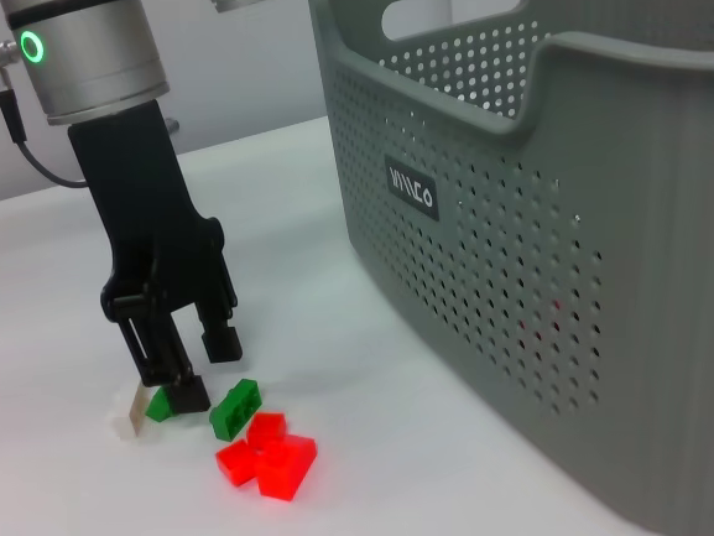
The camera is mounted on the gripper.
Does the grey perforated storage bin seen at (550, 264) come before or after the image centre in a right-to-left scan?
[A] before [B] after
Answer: A
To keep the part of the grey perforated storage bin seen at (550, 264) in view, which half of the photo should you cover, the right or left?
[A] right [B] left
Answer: B
